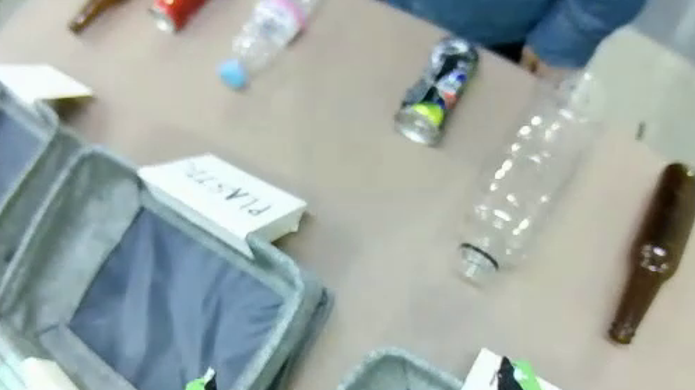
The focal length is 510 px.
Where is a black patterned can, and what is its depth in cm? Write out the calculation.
Position in the image: (427, 106)
Edge pixels: (419, 80), (457, 99)
Size in pixels = √((457 − 419)² + (99 − 80)²) = 42 px
True size ≈ 4.4 cm
Depth = focal length × true size / size in pixels = 510 × 4.4 / 42 = 53.4 cm
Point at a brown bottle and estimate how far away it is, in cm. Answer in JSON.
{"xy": [660, 243], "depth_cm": 41.8}
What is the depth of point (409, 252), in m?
0.48
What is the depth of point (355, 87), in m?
0.53
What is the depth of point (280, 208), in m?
0.44
